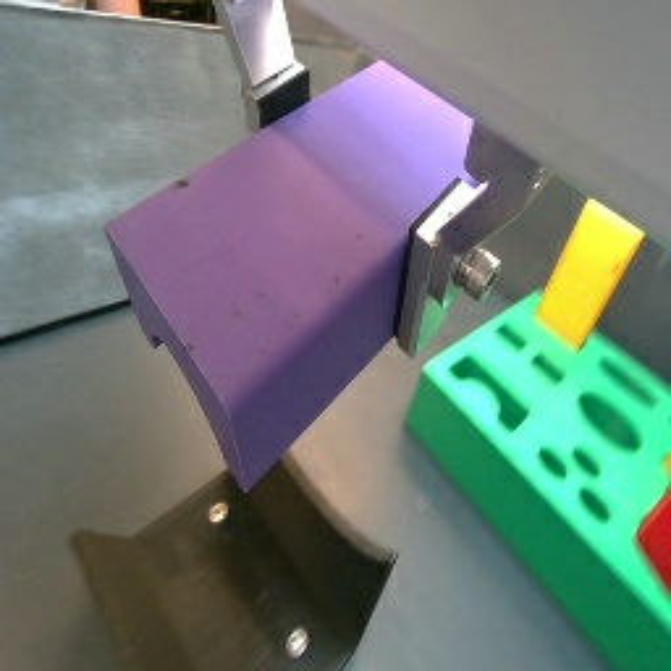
**Let me know the depth of pixel (82,114). Report lengths in m.**
0.37

**Let me know the depth of pixel (150,142). Report lengths in m.**
0.40

**Let me know the depth of pixel (635,625). Report lengths in m.**
0.25

**Let me know the depth of pixel (499,383). Report lengths in m.**
0.35

**Let me know the depth of pixel (195,420). Report lengths in m.**
0.31

**Let me know the depth of pixel (515,480). Report lengths in m.**
0.29

